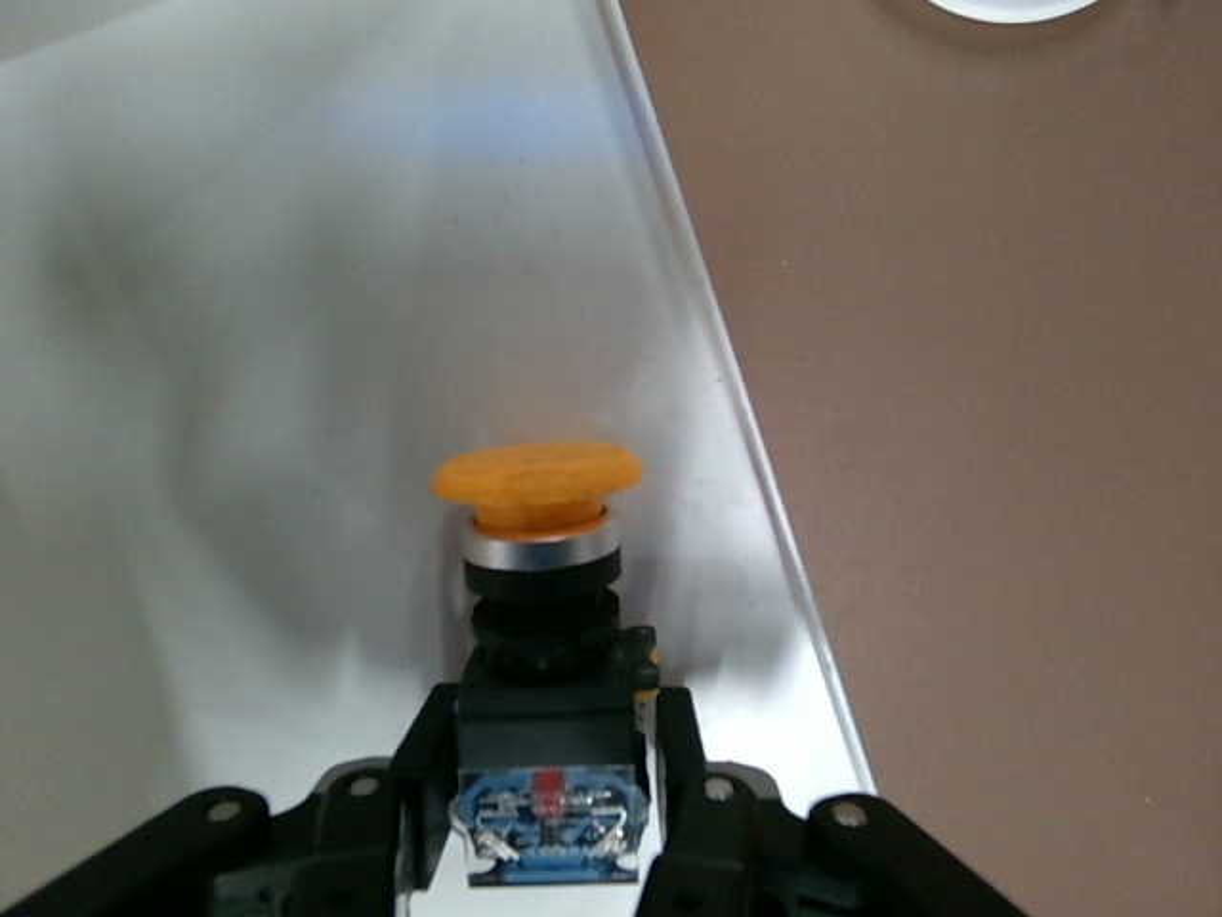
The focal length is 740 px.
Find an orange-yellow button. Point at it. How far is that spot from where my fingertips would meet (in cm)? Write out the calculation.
Where the fingertips would meet: at (567, 730), depth ~ 16.4 cm
Orange-yellow button: at (531, 488), depth ~ 13.7 cm
Forward = object depth - fingertip depth = 13.7 - 16.4 = -2.7 cm
Right of the fingertips ~ -0.5 cm
Down from the fingertips ~ -5.5 cm
Straight-line distance = sqrt(forward**2 + right**2 + down**2) = sqrt((-2.7)**2 + (-0.5)**2 + (-5.5)**2) = 6.1 cm
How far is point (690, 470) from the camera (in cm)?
16.2
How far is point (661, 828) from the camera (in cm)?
13.5
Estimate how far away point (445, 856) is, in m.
0.161
